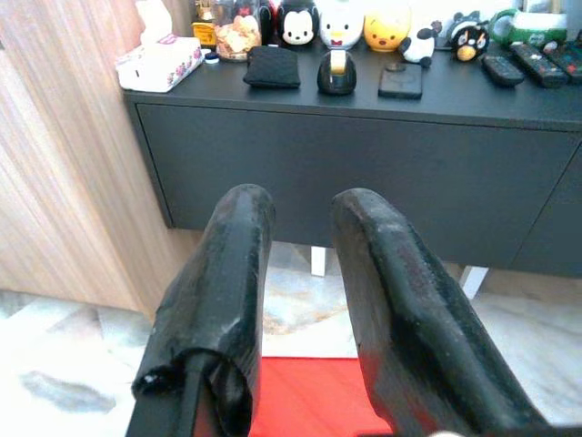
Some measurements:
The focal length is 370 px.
1. Distance from the point at 354,198 to the point at 290,258? [cm]
around 105.9 cm
2. Which is farther from the spot the photo was taken from, the point at 152,180 or the point at 354,198?
the point at 152,180
3. Given the point at 290,258 and the point at 104,232, return the one farther from the camera.
the point at 290,258
4. Depth check: is the point at 53,273 in front of the point at 482,294 from the camera's point of view? Answer yes or no.
yes
5. Please report the distance between the lens and the point at 117,15. [cm]
around 66.9 cm
6. What distance is there between the point at 53,273 and the point at 104,232? [cm]
around 26.7 cm
